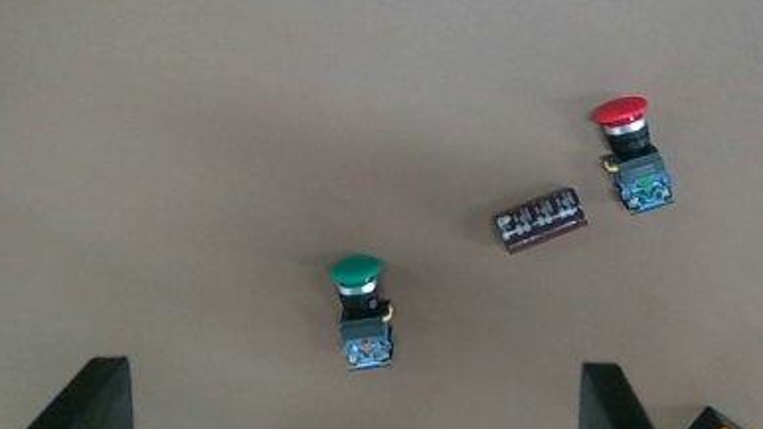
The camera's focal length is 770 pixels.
If a scanner bar swept this photo starting at its right side, which would it pass over sooner, the red button at x=617, y=111 or the green button at x=354, y=269?
the red button
If the arm on the image's right takes whichever of the two is further right, which does it take, the red button at x=617, y=111 or the green button at x=354, y=269?
the red button
